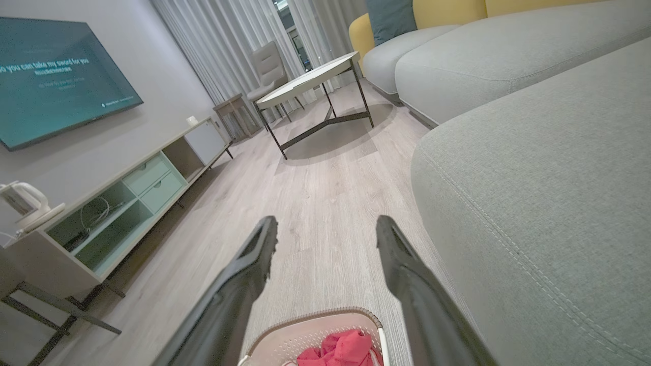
From where the picture was taken, the surface at (50, 240) is about 114.5 cm away.
From where the picture was taken, the surface at (274, 336) is about 52.0 cm away.
From where the picture was taken, the surface at (434, 79) is about 99.2 cm away.
From where the picture was taken, the surface at (502, 50) is about 72.9 cm away.
From where the picture was taken, the surface at (198, 226) is about 166.3 cm away.
